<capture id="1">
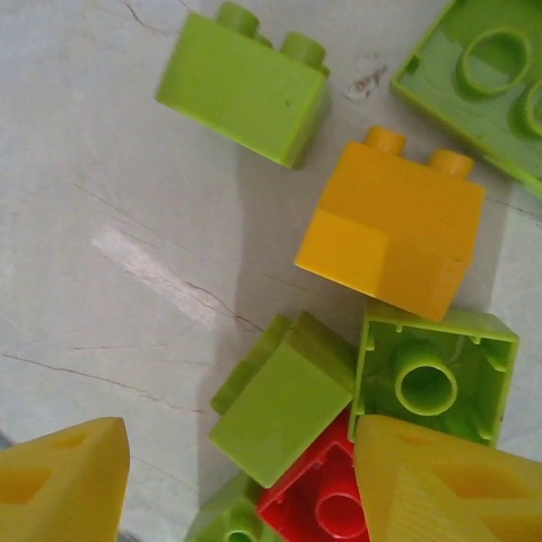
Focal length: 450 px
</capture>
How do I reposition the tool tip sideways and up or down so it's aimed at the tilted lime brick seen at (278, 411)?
Approximately 0.9cm right and 0.1cm up.

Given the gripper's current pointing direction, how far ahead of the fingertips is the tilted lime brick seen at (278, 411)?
0.7cm forward.

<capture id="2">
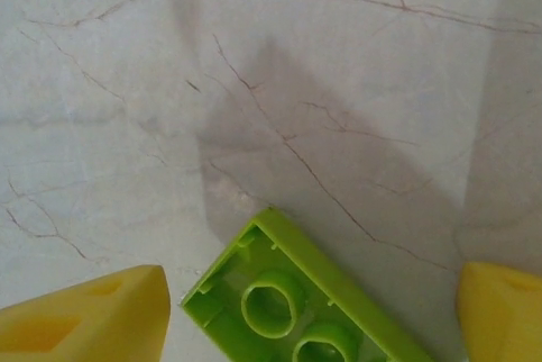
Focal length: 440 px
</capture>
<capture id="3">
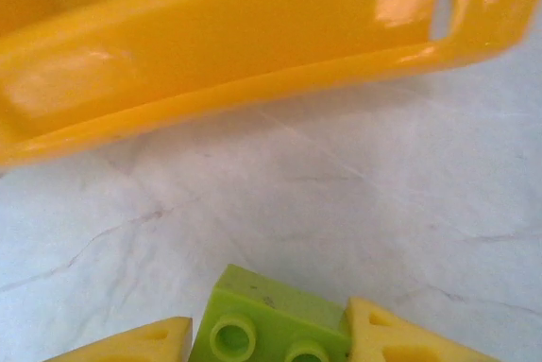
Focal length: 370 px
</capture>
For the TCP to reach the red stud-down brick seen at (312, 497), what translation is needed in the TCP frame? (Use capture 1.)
Should be 1.9cm right, 3.0cm down and 0.9cm forward.

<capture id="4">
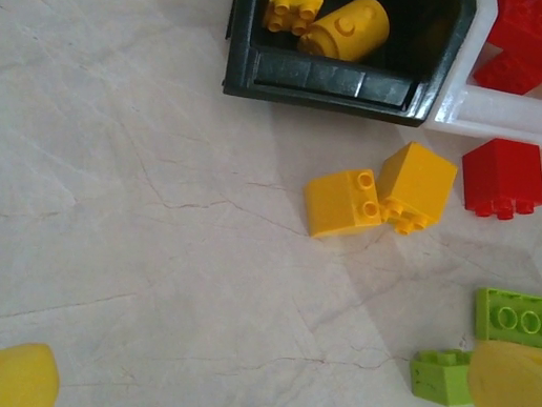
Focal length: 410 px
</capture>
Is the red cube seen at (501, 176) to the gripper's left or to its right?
That's right.

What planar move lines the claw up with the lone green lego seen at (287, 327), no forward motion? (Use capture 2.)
0.5cm left and 0.9cm down in the gripper's own frame.

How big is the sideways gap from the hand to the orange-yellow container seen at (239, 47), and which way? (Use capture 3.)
Around 0.4cm left.

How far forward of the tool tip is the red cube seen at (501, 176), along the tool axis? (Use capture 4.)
Something like 15.9cm.

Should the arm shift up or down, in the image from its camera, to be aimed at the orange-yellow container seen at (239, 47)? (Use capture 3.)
Looks like up.

